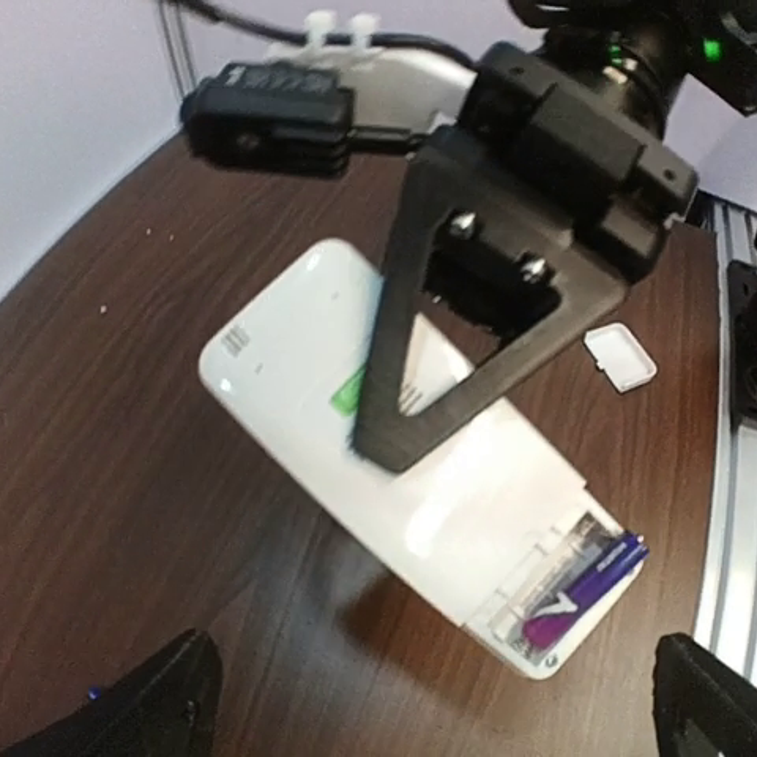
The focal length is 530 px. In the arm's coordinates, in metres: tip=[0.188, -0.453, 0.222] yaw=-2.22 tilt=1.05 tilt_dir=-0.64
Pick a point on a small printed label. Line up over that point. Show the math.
Small printed label: at (347, 395)
Going straight down, the gripper lands at: (435, 709)
Error right in the image: about -0.022 m
Error up in the image: about 0.067 m
Image right, in the arm's axes = (cos(yaw), sin(yaw)) = (cos(-2.22), sin(-2.22)) = (-0.605, -0.797)
Image up, in the arm's axes = (-sin(yaw), cos(yaw)) = (0.797, -0.605)
Move = error right * image right + error up * image up = -0.022 * (-0.605, -0.797) + 0.067 * (0.797, -0.605) = (0.067, -0.023) m
Goal = tip + move = (0.188, -0.453) + (0.067, -0.023) = (0.255, -0.476) m
Distance to move = sqrt(0.067^2 + (-0.023)^2) = 0.071 m
Already lined up (within 0.02 m)? 0.071 >= 0.02, so no
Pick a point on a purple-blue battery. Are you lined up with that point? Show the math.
Purple-blue battery: at (544, 630)
Going straight down, the gripper lands at: (435, 709)
Error right in the image: about 0.032 m
Error up in the image: about 0.016 m
Image right, in the arm's axes = (cos(yaw), sin(yaw)) = (cos(-2.22), sin(-2.22)) = (-0.605, -0.797)
Image up, in the arm's axes = (-sin(yaw), cos(yaw)) = (0.797, -0.605)
Move = error right * image right + error up * image up = 0.032 * (-0.605, -0.797) + 0.016 * (0.797, -0.605) = (-0.007, -0.035) m
Goal = tip + move = (0.188, -0.453) + (-0.007, -0.035) = (0.181, -0.488) m
Distance to move = sqrt((-0.007)^2 + (-0.035)^2) = 0.036 m
Lined up (within 0.02 m)? 0.036 >= 0.02, so no
